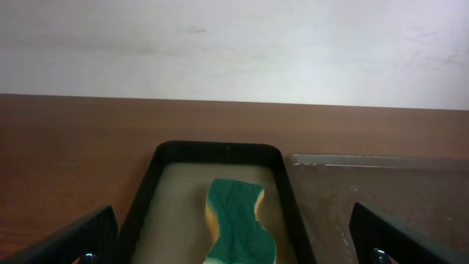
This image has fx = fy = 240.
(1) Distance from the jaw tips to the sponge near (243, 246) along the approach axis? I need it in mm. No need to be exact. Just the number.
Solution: 89
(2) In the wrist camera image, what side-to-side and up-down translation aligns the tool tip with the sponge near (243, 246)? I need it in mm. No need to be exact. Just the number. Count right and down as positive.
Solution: [9, 130]
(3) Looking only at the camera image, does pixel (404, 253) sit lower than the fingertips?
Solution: yes
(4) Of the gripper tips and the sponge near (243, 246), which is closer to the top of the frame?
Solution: the gripper tips
